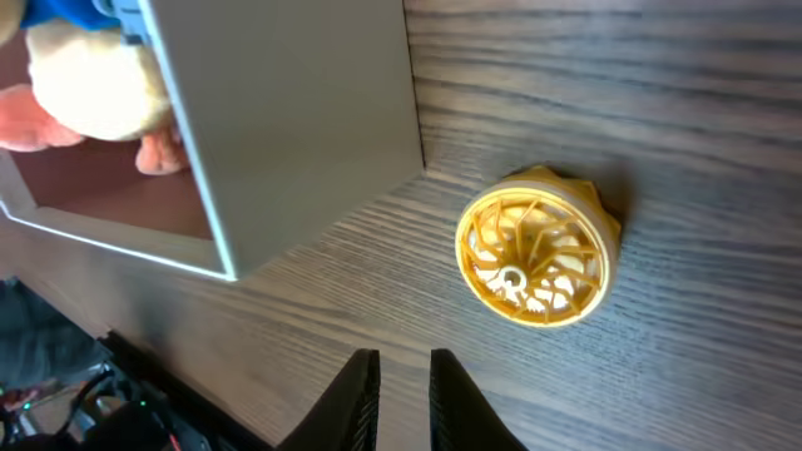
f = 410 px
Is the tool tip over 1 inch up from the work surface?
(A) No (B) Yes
B
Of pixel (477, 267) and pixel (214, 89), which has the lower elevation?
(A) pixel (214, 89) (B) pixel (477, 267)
B
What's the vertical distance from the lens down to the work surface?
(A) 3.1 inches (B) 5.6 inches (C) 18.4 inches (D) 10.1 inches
B
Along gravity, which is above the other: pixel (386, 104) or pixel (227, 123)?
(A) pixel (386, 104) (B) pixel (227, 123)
B
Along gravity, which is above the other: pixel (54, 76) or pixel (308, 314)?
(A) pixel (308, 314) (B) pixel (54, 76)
B
